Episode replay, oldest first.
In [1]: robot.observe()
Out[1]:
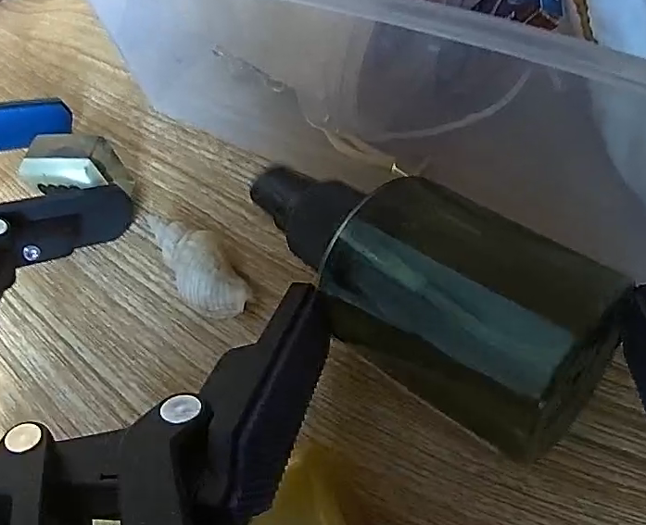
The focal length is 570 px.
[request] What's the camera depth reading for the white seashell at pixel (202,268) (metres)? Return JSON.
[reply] {"result_m": 0.146}
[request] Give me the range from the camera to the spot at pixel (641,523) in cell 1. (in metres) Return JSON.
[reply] {"result_m": 0.097}
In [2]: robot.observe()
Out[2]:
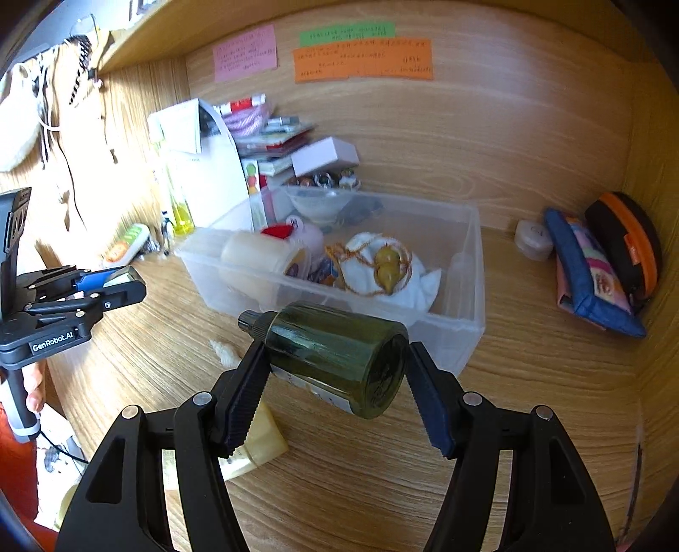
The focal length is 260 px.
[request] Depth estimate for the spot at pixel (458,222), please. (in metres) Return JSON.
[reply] {"result_m": 0.240}
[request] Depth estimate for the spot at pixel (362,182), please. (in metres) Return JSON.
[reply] {"result_m": 0.388}
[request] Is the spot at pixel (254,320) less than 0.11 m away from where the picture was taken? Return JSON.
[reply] {"result": false}
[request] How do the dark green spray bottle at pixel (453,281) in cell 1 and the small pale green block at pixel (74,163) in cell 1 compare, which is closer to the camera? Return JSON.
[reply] {"result": "dark green spray bottle"}
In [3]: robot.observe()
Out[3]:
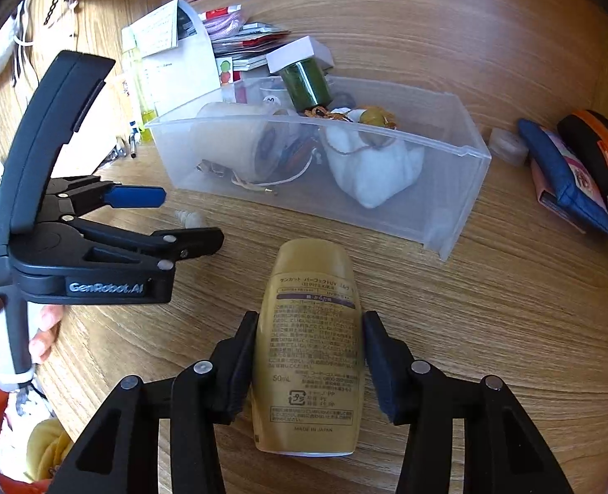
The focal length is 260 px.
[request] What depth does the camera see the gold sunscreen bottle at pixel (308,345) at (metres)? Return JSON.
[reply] {"result_m": 0.089}
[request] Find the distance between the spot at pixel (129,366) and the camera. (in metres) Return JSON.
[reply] {"result_m": 0.107}
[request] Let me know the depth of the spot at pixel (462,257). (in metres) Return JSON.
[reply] {"result_m": 0.148}
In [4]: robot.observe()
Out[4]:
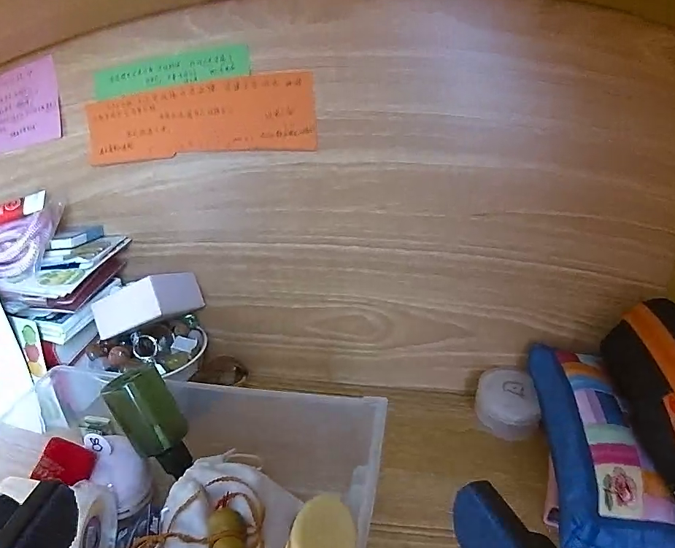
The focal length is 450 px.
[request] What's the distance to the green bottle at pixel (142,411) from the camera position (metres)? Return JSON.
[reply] {"result_m": 0.248}
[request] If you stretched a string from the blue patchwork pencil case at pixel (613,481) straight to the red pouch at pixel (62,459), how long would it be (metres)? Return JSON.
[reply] {"result_m": 0.354}
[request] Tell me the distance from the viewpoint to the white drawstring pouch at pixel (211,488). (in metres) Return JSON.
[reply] {"result_m": 0.216}
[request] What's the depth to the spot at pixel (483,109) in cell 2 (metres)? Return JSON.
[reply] {"result_m": 0.244}
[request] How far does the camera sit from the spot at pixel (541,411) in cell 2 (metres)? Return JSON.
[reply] {"result_m": 0.059}
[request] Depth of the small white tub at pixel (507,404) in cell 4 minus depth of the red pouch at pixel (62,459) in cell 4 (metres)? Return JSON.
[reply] {"result_m": 0.099}
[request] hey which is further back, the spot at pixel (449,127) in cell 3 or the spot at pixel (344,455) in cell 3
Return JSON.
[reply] {"result": "spot at pixel (449,127) in cell 3"}
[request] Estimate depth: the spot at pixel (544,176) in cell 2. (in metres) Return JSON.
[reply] {"result_m": 0.254}
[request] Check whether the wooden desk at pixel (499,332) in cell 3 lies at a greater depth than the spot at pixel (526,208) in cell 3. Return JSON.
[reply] {"result": false}
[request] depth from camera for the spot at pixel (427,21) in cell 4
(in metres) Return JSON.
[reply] {"result_m": 0.291}
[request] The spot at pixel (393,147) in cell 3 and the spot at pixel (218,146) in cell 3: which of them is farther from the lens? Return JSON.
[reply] {"result": "spot at pixel (218,146) in cell 3"}
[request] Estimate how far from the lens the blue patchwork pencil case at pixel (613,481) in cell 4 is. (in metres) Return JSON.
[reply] {"result_m": 0.211}
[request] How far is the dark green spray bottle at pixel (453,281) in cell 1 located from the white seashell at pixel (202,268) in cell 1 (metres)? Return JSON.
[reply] {"result_m": 0.072}
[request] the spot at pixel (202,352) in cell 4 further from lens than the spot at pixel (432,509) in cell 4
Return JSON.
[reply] {"result": true}
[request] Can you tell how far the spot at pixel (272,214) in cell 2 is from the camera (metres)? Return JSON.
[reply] {"result_m": 0.334}
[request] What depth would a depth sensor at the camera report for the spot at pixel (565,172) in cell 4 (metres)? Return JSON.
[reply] {"result_m": 0.314}
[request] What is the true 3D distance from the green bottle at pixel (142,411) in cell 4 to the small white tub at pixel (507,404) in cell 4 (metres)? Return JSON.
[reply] {"result_m": 0.276}
